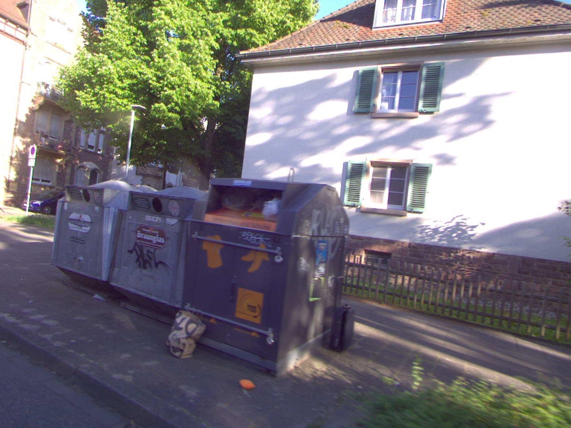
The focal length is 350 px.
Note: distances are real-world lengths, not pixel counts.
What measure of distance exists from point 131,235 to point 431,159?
8658 millimetres

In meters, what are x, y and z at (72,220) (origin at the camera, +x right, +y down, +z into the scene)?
(-3.12, 0.09, 5.05)

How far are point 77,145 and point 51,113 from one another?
3136 mm

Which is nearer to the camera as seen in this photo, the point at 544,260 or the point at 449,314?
the point at 449,314

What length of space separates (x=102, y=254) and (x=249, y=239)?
2.54 meters

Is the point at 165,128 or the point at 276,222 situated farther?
the point at 165,128

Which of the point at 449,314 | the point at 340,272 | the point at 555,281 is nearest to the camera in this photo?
the point at 340,272

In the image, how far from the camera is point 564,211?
8856 millimetres

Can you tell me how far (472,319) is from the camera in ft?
22.2

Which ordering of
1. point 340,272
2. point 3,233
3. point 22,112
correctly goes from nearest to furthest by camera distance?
point 340,272, point 3,233, point 22,112

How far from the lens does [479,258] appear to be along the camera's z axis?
961cm

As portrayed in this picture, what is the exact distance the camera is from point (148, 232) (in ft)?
13.7

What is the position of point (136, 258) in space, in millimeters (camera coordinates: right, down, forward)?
(-1840, 529, 4266)

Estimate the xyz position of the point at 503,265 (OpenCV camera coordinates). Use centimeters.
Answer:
(568, 131, 937)

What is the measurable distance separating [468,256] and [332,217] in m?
7.41

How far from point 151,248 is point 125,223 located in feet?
1.94

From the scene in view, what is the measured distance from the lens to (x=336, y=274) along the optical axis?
14.0 ft

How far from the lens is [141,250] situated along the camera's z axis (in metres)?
4.22

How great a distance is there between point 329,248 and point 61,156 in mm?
30550

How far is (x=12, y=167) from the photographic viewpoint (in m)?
24.7

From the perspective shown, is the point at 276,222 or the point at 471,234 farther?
the point at 471,234

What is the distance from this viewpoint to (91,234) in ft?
15.6

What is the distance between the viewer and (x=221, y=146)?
19.1m
